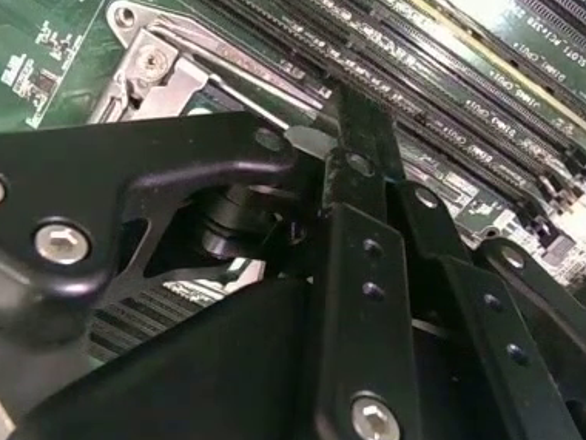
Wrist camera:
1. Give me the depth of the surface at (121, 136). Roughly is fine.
10 centimeters
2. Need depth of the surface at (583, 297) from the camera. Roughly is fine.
20 centimeters
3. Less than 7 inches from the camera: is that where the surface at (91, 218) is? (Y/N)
Y
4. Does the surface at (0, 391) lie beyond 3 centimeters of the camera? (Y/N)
Y
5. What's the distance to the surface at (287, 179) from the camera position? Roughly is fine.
12 centimeters
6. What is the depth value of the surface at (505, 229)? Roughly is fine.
19 centimeters
